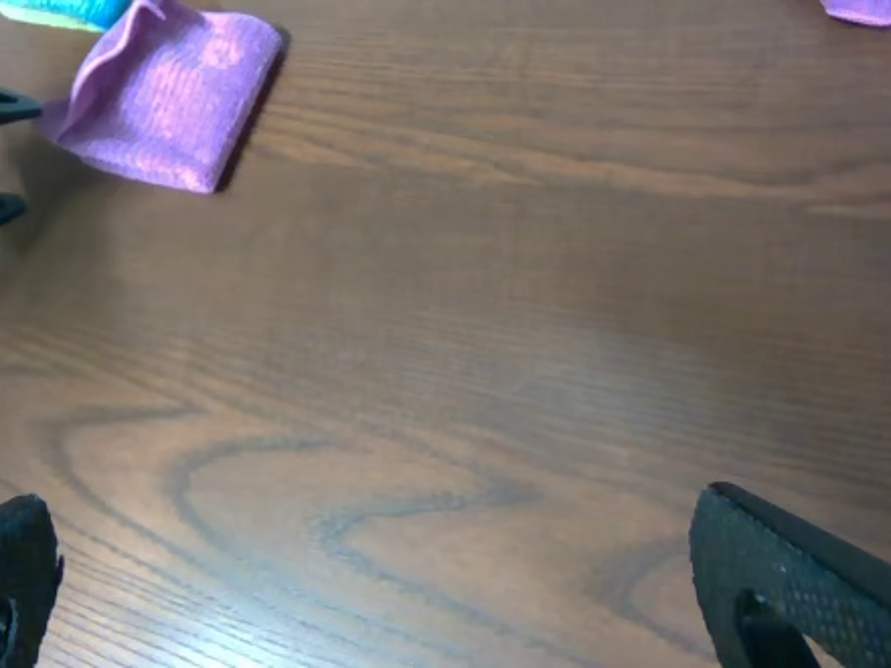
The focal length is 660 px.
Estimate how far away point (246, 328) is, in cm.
40.7
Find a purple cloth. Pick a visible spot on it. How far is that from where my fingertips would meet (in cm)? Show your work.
Where the fingertips would meet: at (357, 542), depth ≈ 9.5 cm
Purple cloth: at (150, 118), depth ≈ 46.1 cm
Ahead = object depth - fingertip depth = 46.1 - 9.5 = 36.6 cm
Right of the fingertips ≈ -14.6 cm
Down from the fingertips ≈ -16.3 cm
Distance = √(ahead² + right² + down²) = √(36.6² + (-14.6)² + (-16.3)²) = 42.6 cm
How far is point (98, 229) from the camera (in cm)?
47.5
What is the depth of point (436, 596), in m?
0.316
